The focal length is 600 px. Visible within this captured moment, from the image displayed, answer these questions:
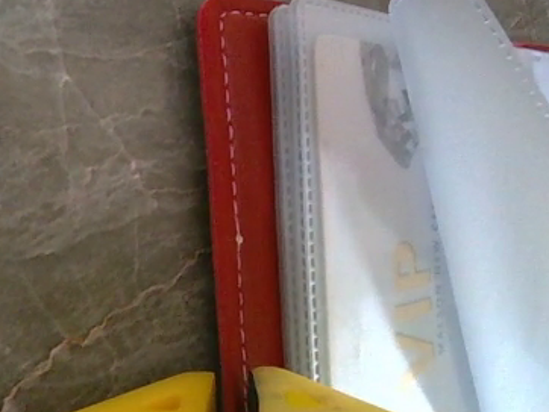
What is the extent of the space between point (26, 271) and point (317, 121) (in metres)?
0.050

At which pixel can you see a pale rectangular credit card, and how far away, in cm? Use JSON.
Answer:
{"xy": [376, 273], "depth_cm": 10.6}

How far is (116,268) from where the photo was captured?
0.293ft

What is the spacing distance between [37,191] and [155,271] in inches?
0.89

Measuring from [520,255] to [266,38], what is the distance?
0.064 meters

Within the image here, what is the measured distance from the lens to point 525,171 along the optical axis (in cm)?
11.5

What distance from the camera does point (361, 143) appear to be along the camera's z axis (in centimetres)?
10.4

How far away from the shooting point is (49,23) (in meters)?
0.083

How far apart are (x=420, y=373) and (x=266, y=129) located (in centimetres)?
5.4

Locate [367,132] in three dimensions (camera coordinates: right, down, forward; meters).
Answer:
(0.016, -0.013, 0.105)

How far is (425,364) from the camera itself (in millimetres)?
115

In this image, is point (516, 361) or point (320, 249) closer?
point (320, 249)

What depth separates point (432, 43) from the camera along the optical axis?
0.358 feet

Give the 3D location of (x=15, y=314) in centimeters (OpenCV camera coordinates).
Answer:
(-3.6, 1.5, 8.0)

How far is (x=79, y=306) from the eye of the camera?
0.085 meters

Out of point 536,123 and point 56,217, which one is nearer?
point 56,217

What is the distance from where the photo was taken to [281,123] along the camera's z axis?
96 mm

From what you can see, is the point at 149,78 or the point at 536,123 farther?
the point at 536,123
